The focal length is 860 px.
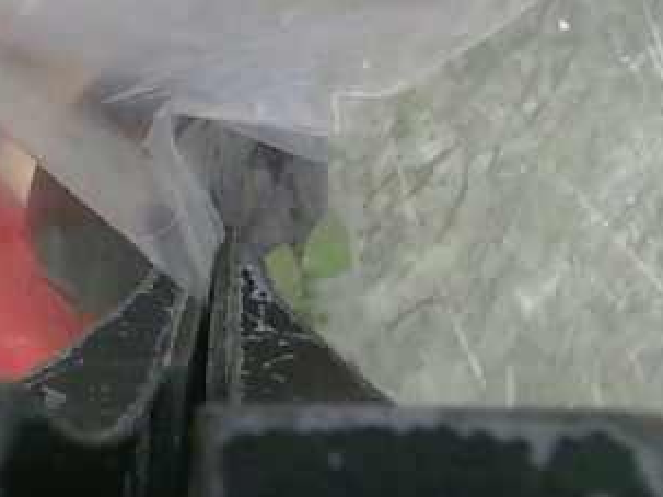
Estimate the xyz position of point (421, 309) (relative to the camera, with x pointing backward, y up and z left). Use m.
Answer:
(-0.362, -0.024, -0.036)

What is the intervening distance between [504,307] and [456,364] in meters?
0.034

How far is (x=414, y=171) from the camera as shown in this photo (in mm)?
371

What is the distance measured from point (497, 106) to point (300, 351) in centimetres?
31.6

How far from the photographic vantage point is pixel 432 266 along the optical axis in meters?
0.367

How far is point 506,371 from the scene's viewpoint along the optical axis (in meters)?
0.371

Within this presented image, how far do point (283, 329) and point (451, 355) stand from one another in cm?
26.9

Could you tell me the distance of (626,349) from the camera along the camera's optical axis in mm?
392

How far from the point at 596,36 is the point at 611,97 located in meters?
0.031

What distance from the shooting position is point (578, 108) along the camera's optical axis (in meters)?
0.406

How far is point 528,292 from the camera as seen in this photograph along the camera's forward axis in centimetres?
38.0

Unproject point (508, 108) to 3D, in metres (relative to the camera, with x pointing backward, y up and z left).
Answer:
(-0.393, 0.064, -0.080)

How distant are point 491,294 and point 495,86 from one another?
0.312ft

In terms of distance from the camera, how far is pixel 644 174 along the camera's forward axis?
1.352 ft

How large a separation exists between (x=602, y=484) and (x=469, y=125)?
0.360m

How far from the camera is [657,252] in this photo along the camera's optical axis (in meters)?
0.407

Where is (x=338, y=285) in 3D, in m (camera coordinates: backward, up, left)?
(-0.351, -0.014, -0.002)

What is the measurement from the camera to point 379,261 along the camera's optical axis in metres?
0.359
